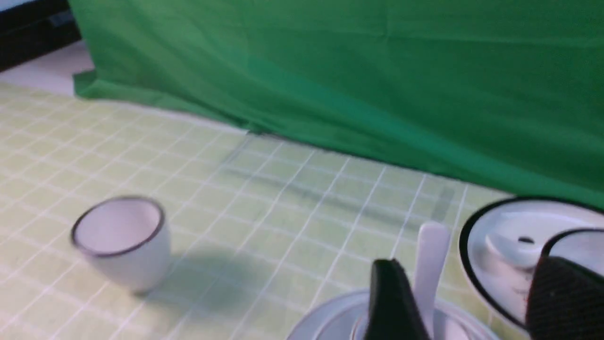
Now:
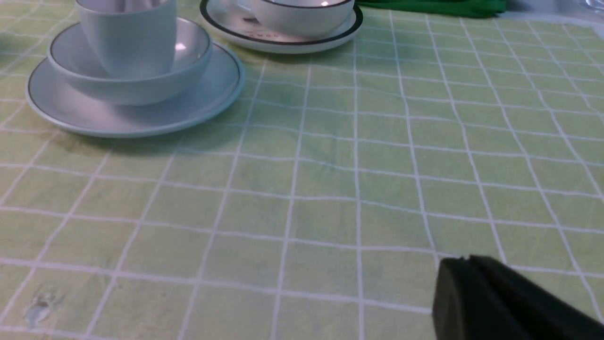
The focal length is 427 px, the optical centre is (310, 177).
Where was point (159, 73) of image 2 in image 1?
out of view
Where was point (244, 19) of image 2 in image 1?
[512, 269]
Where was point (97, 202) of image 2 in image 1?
out of view
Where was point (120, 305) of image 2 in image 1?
out of view
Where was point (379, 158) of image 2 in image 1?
out of view
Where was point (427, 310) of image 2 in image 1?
out of view
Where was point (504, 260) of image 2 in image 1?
out of view
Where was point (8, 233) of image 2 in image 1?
out of view
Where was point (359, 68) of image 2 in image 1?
out of view
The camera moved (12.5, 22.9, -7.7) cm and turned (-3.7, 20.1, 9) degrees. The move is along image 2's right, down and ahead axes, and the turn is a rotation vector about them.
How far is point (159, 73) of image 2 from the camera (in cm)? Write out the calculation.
Match in image 1: out of view, so can't triangulate
Depth by eye: about 35.7 cm
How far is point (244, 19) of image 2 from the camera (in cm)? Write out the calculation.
Match in image 1: (512, 269)
Lens distortion: small
With the camera's turn undone = (512, 269) rotated by (3.7, -20.1, -9) degrees = (357, 215)
Disparity in y = 215 - 19 = 196 px
Pixels from centre = 215 - 177 = 38 px
Depth = (focal length * move down - pixels from centre * move ahead) / disparity = (427 * 22.9 - 38 * (-7.7)) / 196 = (9778.3 - (-292.6)) / 196 = 10070.9 / 196 = 51.4 cm
